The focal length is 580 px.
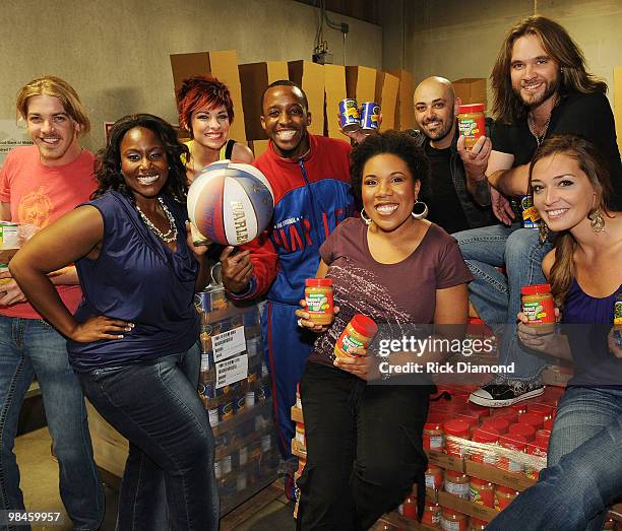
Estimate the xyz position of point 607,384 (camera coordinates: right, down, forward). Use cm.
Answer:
(97, 39, 191)

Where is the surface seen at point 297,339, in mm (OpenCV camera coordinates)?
(-66, 357, 2803)

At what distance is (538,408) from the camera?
7.72 ft

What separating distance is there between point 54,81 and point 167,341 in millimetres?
1193

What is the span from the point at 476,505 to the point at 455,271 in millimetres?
863

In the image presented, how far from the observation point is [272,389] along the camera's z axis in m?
2.96

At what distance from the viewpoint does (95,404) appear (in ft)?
6.40

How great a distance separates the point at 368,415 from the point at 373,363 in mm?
199

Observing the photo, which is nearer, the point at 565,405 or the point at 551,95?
the point at 565,405

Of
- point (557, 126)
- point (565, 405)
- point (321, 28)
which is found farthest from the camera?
point (321, 28)

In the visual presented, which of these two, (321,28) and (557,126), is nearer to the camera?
(557,126)

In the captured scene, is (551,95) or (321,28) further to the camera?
(321,28)

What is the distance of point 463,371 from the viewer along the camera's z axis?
257 centimetres

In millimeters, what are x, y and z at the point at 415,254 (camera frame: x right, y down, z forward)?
(399, -43, 2232)

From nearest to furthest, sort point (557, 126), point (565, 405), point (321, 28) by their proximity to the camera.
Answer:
point (565, 405), point (557, 126), point (321, 28)

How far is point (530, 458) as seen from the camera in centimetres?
204

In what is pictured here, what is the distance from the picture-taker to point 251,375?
2.93 m

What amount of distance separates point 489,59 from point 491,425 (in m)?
6.06

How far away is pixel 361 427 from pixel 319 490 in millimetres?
261

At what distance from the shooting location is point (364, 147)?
7.80ft

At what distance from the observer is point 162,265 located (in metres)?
1.90

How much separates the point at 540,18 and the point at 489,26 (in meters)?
5.28

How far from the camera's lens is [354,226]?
2428mm
